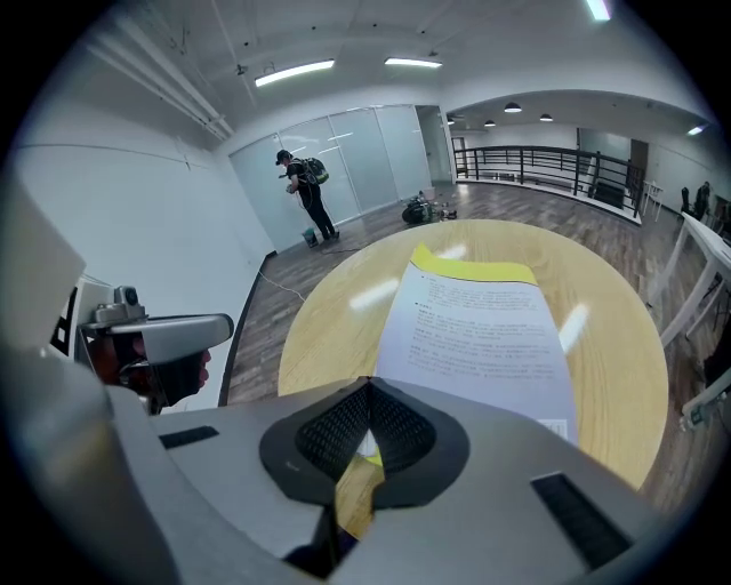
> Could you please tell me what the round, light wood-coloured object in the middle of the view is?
It is a round table with a glossy, wood-look top.
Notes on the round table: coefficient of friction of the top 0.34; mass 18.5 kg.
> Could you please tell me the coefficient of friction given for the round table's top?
It is 0.34.
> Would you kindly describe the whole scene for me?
A fisheye view shows a large indoor room with white walls, grey wood-look flooring and bright ceiling lights. A gripper is in the foreground above a round table with printed pages on it. In the background, someone wearing a cap and a backpack stands near frosted glass panels, and there is a dark railing further to the right.
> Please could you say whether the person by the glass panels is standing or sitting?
The person is standing.
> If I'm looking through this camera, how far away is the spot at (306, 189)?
7.7 feet
